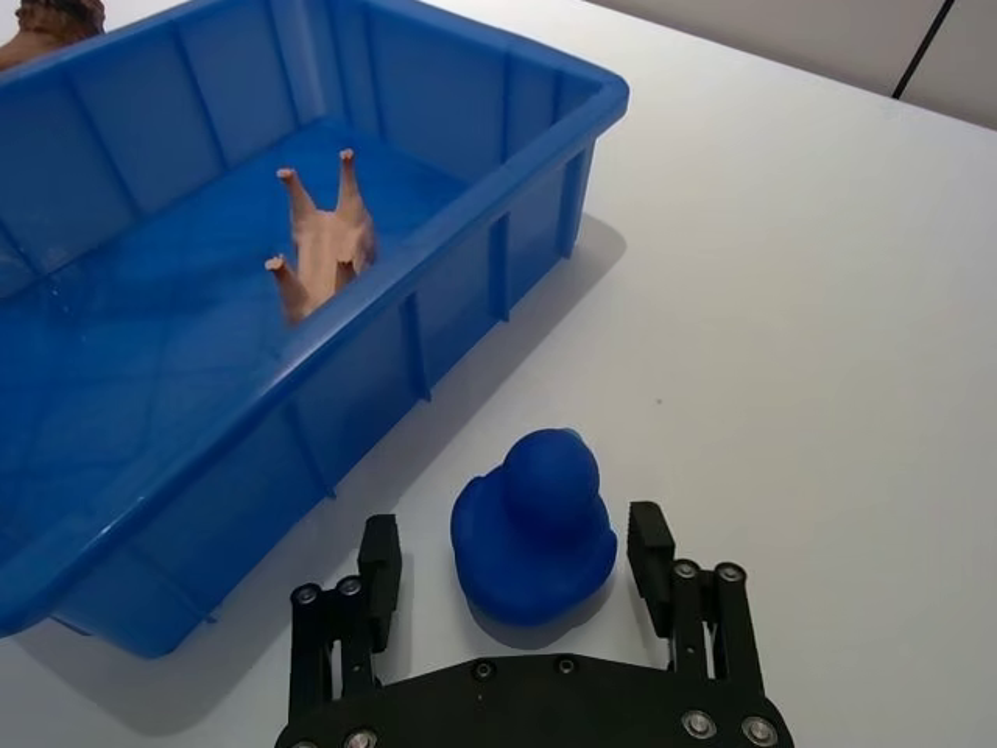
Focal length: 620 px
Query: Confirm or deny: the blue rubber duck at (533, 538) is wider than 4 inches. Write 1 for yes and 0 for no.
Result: 0
